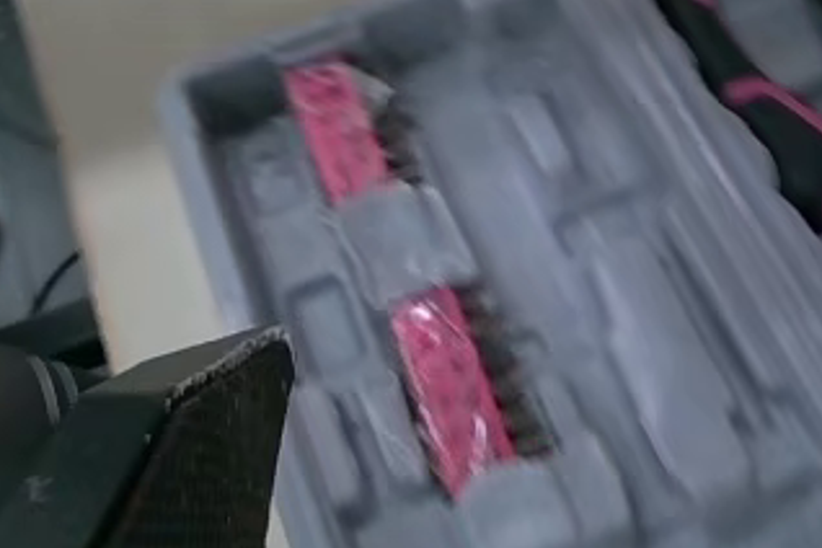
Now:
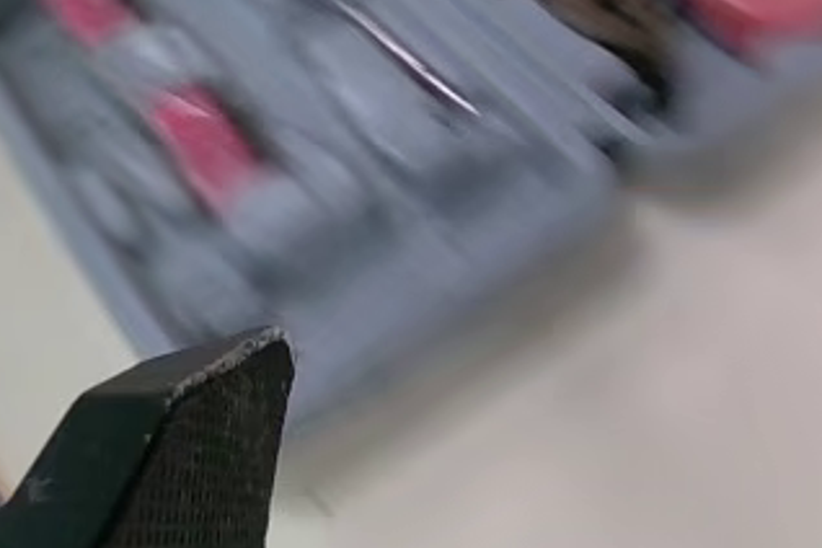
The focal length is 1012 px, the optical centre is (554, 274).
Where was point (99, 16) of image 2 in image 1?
[351, 157]
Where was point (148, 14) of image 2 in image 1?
[407, 163]
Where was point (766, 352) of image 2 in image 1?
out of view
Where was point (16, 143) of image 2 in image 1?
[243, 314]
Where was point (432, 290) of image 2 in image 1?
out of view
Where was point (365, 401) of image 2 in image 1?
out of view
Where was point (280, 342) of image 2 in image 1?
on the gripper
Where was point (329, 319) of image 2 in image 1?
out of view
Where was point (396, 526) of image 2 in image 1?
out of view
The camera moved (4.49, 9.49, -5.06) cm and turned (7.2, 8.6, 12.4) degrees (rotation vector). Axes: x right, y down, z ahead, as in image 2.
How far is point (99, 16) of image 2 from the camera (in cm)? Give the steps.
Same point in image 1: (351, 157)
Lens distortion: small
Without the rotation = (351, 157) rotated by (-7.2, -8.6, -12.4) degrees = (181, 347)
Parallax in y = 347 - 16 = 331 px
Pixels from centre = 347 - 274 = 73 px
Depth = (focal length * move down - pixels from centre * move ahead) / parallax = (1012 * 9.49 - 73 * (-5.06)) / 331 = (9603.88 - (-369.38)) / 331 = 9973.26 / 331 = 30.1 cm
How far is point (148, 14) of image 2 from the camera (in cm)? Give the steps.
Same point in image 1: (407, 163)
Lens distortion: small
Without the rotation = (407, 163) rotated by (-7.2, -8.6, -12.4) degrees = (242, 340)
Parallax in y = 340 - 14 = 326 px
Pixels from centre = 340 - 274 = 66 px
Depth = (focal length * move down - pixels from centre * move ahead) / parallax = (1012 * 9.49 - 66 * (-5.06)) / 326 = (9603.88 - (-333.96)) / 326 = 9937.84 / 326 = 30.5 cm
